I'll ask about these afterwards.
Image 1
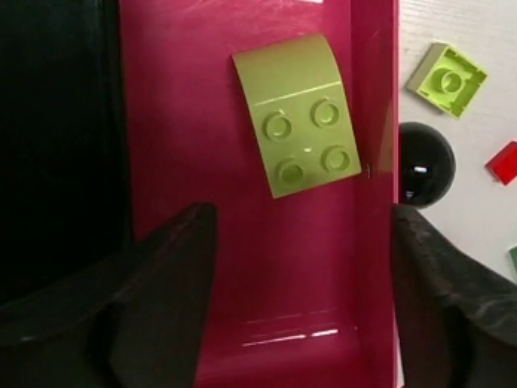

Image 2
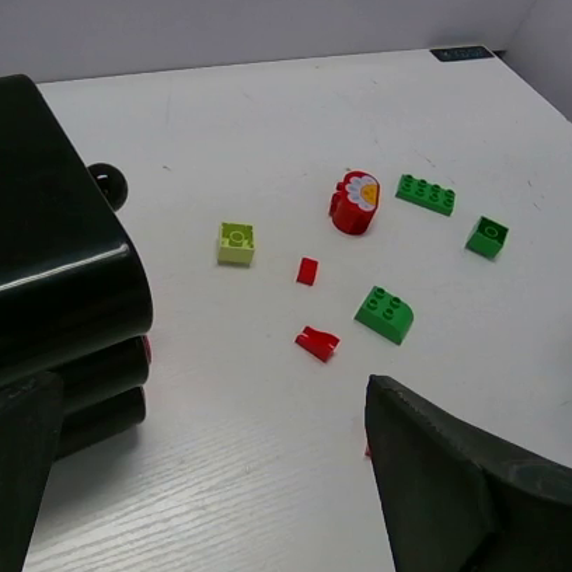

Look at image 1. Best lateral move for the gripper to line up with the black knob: right.
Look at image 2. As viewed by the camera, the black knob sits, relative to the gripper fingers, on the left.
